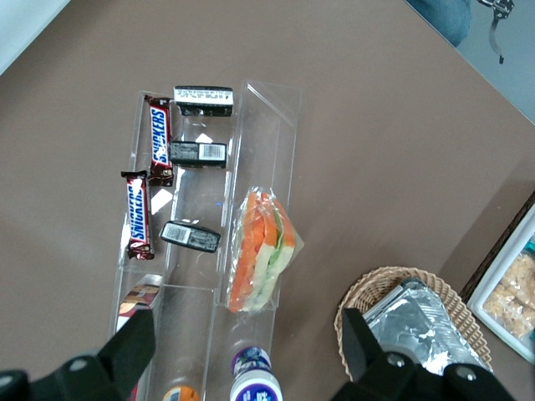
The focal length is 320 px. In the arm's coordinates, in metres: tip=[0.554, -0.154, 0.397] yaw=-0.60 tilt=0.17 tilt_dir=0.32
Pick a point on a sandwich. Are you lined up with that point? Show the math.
Sandwich: pixel (263, 251)
Where the gripper would land: (245, 255)
Error right in the image ≈ 0.017 m
Error up in the image ≈ 0.005 m
Image right, in the arm's axes = (cos(yaw), sin(yaw)) = (cos(-0.60), sin(-0.60)) = (0.825, -0.565)
Image up, in the arm's axes = (-sin(yaw), cos(yaw)) = (0.565, 0.825)
Move = error right × image right + error up × image up = 0.017 × (0.825, -0.565) + 0.005 × (0.565, 0.825) = (0.017, -0.005) m
New position = tip + move = (0.554, -0.154) + (0.017, -0.005) = (0.571, -0.159) m
Length of the move = √(0.017² + (-0.005)²) = 0.018 m
Lined up (within 0.02 m)? 0.018 < 0.02, so yes
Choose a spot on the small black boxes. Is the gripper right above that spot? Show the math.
Small black boxes: pixel (191, 236)
Where the gripper would land: (245, 255)
Error right in the image ≈ -0.068 m
Error up in the image ≈ 0.012 m
Image right, in the arm's axes = (cos(yaw), sin(yaw)) = (cos(-0.60), sin(-0.60)) = (0.825, -0.565)
Image up, in the arm's axes = (-sin(yaw), cos(yaw)) = (0.565, 0.825)
Move = error right × image right + error up × image up = -0.068 × (0.825, -0.565) + 0.012 × (0.565, 0.825) = (-0.049, 0.048) m
New position = tip + move = (0.554, -0.154) + (-0.049, 0.048) = (0.505, -0.106) m
Length of the move = √((-0.049)² + 0.048²) = 0.069 m
Lined up (within 0.02 m)? 0.069 ≥ 0.02, so no
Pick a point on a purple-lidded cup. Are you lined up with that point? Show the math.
Purple-lidded cup: pixel (251, 368)
Where the gripper would land: (245, 255)
Error right in the image ≈ 0.003 m
Error up in the image ≈ -0.129 m
Image right, in the arm's axes = (cos(yaw), sin(yaw)) = (cos(-0.60), sin(-0.60)) = (0.825, -0.565)
Image up, in the arm's axes = (-sin(yaw), cos(yaw)) = (0.565, 0.825)
Move = error right × image right + error up × image up = 0.003 × (0.825, -0.565) + (-0.129) × (0.565, 0.825) = (-0.070, -0.108) m
New position = tip + move = (0.554, -0.154) + (-0.070, -0.108) = (0.484, -0.262) m
Length of the move = √((-0.070)² + (-0.108)²) = 0.129 m
Lined up (within 0.02 m)? 0.129 ≥ 0.02, so no
